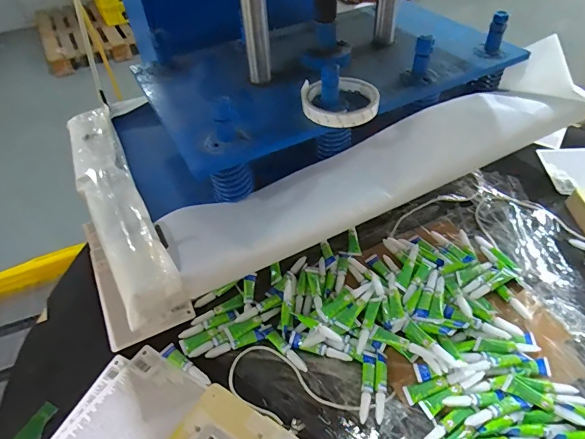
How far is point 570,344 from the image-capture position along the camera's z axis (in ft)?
1.636

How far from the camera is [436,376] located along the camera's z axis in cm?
45.9

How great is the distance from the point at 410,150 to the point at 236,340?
0.325 metres

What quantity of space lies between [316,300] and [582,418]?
0.315m

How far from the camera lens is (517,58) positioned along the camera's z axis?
0.549m

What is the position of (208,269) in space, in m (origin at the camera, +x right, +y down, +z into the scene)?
(-0.088, 0.053, 0.420)

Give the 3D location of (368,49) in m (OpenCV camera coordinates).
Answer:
(0.114, -0.254, 0.599)

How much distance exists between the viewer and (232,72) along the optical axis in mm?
614

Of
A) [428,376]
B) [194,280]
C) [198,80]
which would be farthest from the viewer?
[198,80]

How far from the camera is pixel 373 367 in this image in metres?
0.481

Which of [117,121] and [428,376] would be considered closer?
[428,376]

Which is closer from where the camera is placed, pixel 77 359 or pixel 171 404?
pixel 171 404

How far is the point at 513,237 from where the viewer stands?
0.620 m

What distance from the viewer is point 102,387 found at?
1.609 ft

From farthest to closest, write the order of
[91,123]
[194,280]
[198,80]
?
[91,123], [198,80], [194,280]

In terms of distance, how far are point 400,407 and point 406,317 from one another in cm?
10.7

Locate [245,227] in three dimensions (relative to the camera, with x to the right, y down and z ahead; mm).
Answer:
(-52, 9, 439)

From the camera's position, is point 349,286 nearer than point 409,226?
Yes

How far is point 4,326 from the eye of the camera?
0.808m

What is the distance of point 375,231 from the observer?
2.127 ft

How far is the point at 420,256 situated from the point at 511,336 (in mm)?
150

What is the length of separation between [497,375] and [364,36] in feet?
1.645

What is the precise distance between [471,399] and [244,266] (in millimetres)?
293
